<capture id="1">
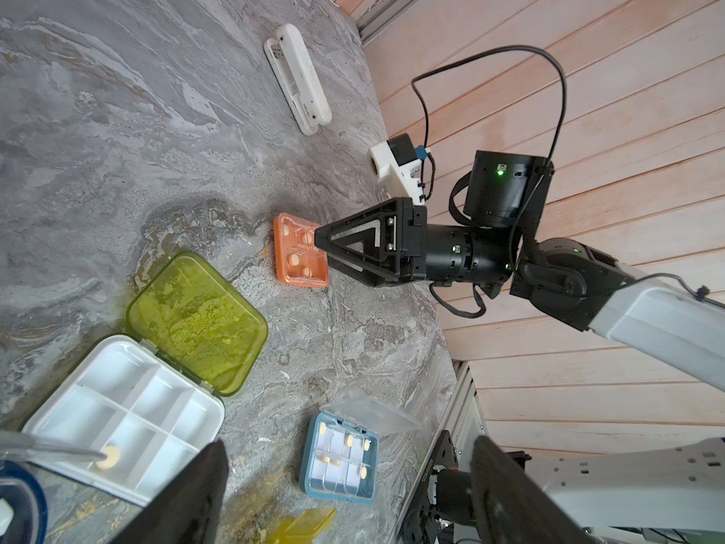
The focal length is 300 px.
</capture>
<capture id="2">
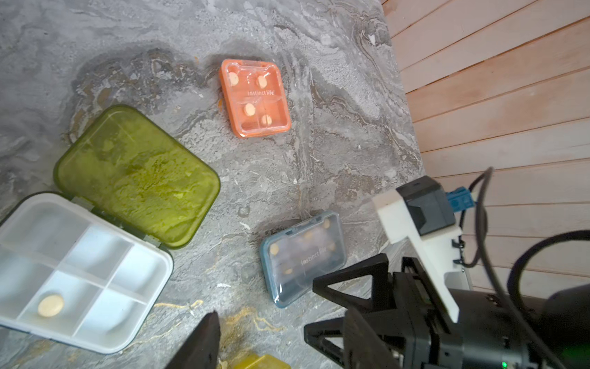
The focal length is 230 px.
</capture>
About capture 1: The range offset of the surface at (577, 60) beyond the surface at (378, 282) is 232 mm.
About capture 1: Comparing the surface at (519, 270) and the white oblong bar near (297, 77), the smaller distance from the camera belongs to the surface at (519, 270).
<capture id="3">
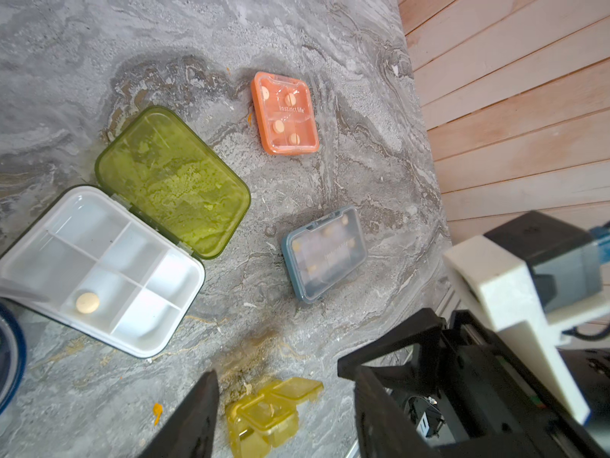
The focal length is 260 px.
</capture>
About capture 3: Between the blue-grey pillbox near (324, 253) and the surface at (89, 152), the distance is 201 mm.
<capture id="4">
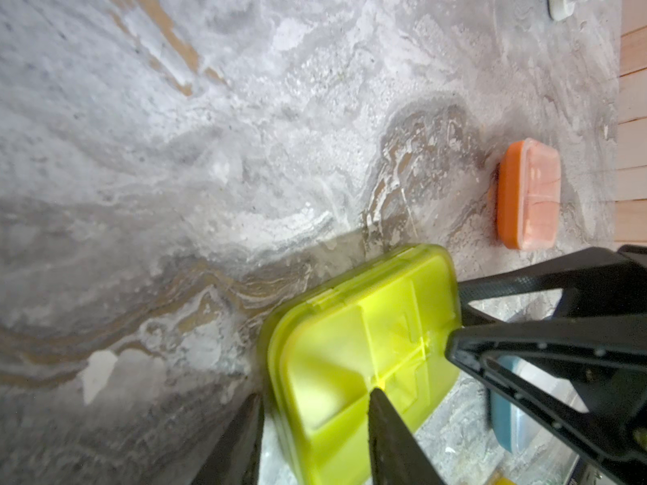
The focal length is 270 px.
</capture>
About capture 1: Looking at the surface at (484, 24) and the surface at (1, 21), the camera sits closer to the surface at (1, 21).
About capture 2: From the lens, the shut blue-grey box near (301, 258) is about 255 mm away.
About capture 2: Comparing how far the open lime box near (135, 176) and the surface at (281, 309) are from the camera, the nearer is the open lime box near (135, 176).
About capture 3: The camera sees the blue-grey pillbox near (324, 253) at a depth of 261 mm.
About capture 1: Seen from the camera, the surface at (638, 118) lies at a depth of 524 mm.
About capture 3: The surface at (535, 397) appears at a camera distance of 141 mm.
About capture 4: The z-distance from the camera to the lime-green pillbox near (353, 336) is 92 mm.
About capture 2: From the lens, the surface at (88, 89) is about 158 mm away.
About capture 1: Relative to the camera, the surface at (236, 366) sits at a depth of 246 mm.
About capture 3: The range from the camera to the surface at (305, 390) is 186 mm.
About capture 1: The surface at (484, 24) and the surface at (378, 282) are 561 mm apart.
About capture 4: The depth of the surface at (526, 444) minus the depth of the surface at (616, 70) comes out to -181 mm.
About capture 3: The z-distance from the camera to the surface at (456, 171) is 590 mm.
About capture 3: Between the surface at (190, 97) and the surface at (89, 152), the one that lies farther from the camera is the surface at (190, 97).
